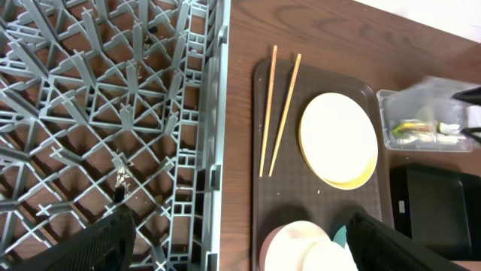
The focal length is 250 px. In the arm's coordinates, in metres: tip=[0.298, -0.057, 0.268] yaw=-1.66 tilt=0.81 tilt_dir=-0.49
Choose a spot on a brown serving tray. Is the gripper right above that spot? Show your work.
Brown serving tray: pixel (293, 198)
Going straight down, the gripper lands at: (165, 208)
Gap right in the picture ≈ 0.210 m
Gap up in the picture ≈ 0.018 m
Picture right, in the arm's axes = (cos(yaw), sin(yaw)) = (cos(-1.66), sin(-1.66)) = (-0.089, -0.996)
Picture up, in the arm's axes = (-sin(yaw), cos(yaw)) = (0.996, -0.089)
Move = gap right · picture right + gap up · picture up = 0.210 · (-0.089, -0.996) + 0.018 · (0.996, -0.089) = (-0.001, -0.211) m
New position = tip + move = (0.298, -0.057) + (-0.001, -0.211) = (0.297, -0.268) m
Distance to move = √((-0.001)² + (-0.211)²) = 0.211 m
Lined up (within 0.02 m)? 0.211 ≥ 0.02, so no
